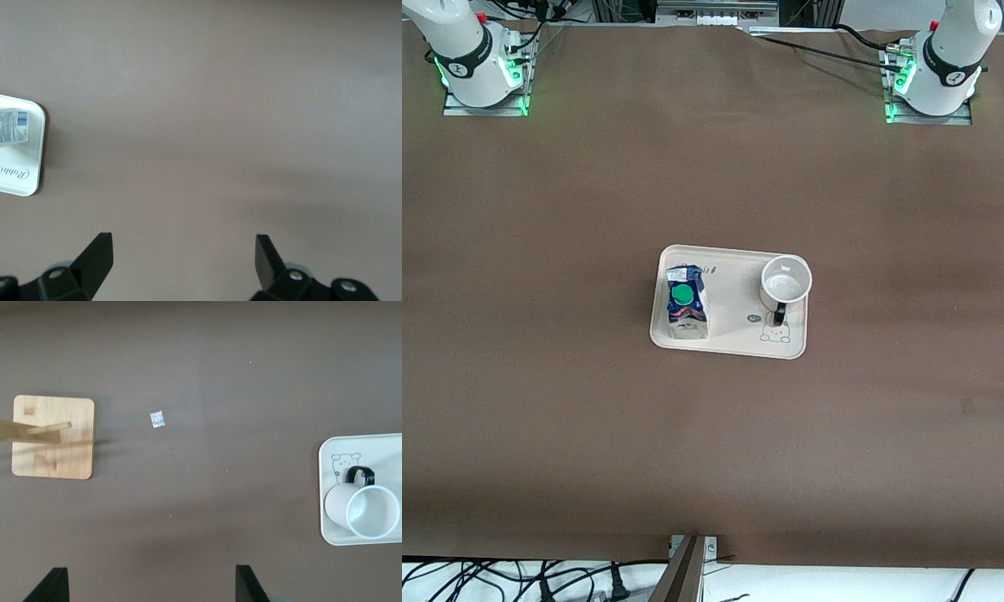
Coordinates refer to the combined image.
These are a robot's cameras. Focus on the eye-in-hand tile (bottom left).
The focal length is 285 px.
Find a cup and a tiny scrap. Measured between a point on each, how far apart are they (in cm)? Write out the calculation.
Cup: pixel (367, 509), depth: about 57.0 cm
Tiny scrap: pixel (157, 419), depth: about 56.9 cm
Gap in the image plane: about 46.2 cm
Depth gap = 57.0 - 56.9 = 0.1 cm
Straight-line distance = sqrt(gap in the image plane^2 + depth gap^2) = sqrt(46.2^2 + 0.1^2) = 46.2 cm
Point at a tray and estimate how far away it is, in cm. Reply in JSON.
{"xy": [330, 454], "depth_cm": 56.8}
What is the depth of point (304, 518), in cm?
57.5
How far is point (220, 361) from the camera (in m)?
0.563
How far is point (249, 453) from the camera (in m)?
0.570
